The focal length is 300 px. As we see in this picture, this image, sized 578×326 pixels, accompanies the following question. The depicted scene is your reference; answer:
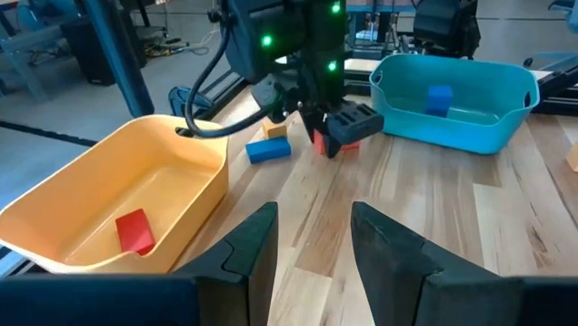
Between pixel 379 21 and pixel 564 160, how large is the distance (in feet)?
8.90

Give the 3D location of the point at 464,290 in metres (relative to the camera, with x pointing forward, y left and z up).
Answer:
(0.048, -0.029, -0.021)

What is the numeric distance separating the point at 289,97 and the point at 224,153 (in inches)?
3.79

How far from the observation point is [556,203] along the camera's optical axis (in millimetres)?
321

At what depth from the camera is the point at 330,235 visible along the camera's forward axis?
31.2 centimetres

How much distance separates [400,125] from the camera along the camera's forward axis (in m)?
0.42

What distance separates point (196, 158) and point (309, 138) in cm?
17.0

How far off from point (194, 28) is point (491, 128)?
14.688 ft

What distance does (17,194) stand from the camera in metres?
1.71

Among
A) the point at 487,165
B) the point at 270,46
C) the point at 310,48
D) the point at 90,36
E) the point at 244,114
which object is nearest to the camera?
the point at 270,46

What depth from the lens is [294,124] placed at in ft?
1.61

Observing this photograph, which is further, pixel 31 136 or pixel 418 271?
pixel 31 136

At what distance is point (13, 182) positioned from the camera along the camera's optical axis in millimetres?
1795

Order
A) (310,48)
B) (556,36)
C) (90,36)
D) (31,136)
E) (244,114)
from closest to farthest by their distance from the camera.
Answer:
1. (310,48)
2. (244,114)
3. (31,136)
4. (90,36)
5. (556,36)

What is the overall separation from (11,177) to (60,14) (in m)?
1.84

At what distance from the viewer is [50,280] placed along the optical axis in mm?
35

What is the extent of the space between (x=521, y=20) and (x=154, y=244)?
473.8cm

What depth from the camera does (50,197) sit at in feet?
0.95

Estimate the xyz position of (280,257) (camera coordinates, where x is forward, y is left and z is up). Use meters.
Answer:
(0.296, 0.009, -0.095)

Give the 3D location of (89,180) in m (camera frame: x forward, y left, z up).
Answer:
(0.326, 0.221, -0.020)

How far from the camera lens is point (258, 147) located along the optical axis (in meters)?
0.42

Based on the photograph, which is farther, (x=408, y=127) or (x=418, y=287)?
(x=408, y=127)

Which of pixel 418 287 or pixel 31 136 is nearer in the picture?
pixel 418 287
